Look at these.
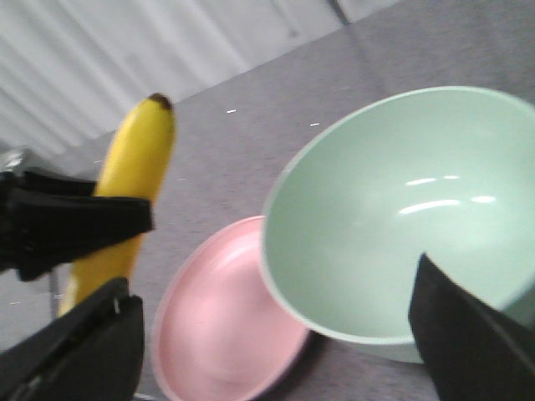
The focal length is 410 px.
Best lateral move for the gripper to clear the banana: right.
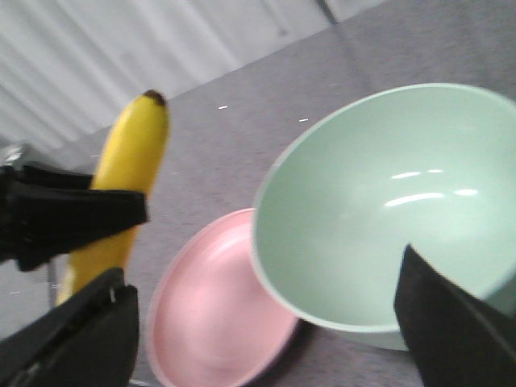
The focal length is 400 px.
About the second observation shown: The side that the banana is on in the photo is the left.
